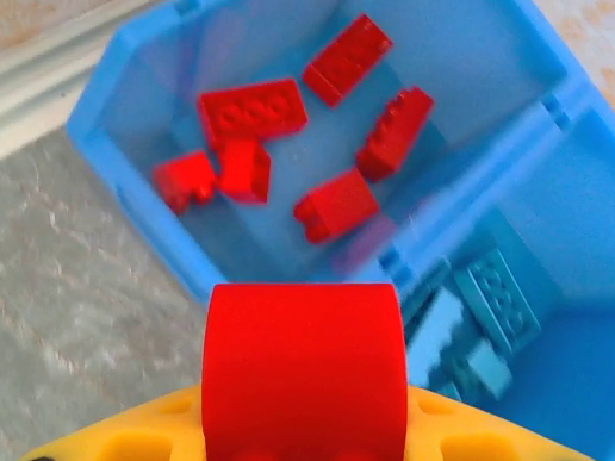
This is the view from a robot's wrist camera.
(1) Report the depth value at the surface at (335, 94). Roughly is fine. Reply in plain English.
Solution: I'd say 0.32 m.
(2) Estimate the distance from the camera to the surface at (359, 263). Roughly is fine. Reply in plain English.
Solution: Maybe 0.21 m.
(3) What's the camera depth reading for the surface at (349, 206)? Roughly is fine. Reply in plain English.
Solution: Depth: 0.29 m.
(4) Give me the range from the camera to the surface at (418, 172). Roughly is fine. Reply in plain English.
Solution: Maybe 0.35 m.
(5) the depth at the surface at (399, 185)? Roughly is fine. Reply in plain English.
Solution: Roughly 0.34 m from the viewpoint.
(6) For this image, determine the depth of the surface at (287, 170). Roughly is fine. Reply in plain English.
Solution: It's about 0.32 m away.
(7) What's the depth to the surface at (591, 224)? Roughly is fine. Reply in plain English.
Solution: Its depth is about 0.31 m.
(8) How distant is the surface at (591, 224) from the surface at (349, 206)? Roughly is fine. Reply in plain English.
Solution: Just about 0.16 m.
